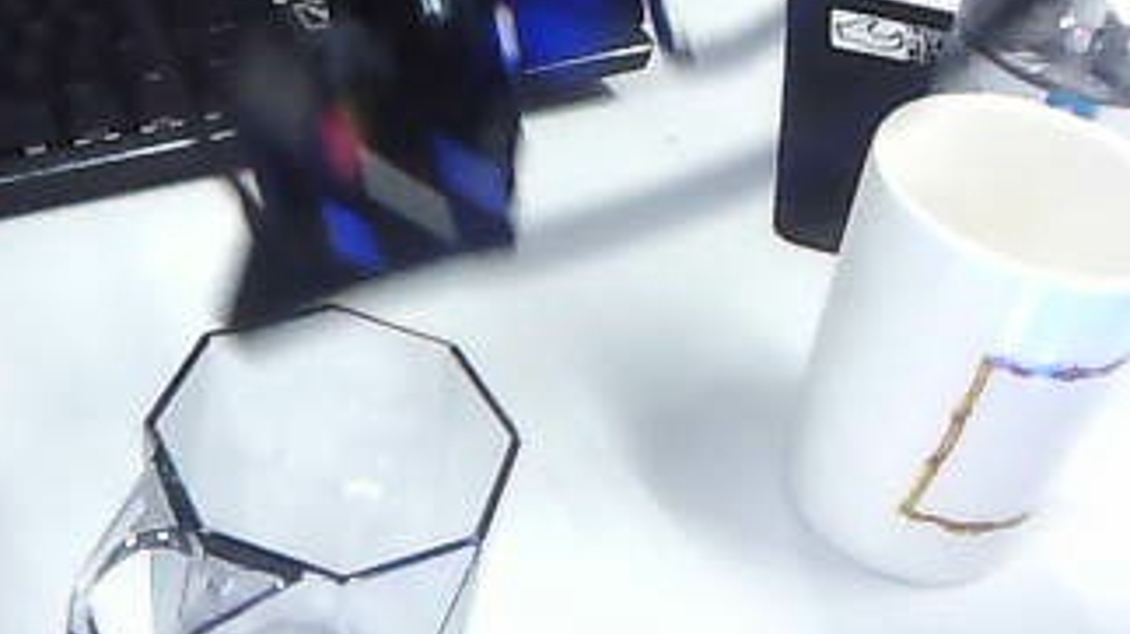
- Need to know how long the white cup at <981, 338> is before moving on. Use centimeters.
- I'd say 14.0 cm.
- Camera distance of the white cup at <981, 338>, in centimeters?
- Approximately 40.1 cm.
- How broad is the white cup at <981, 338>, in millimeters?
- It measures about 76 mm.
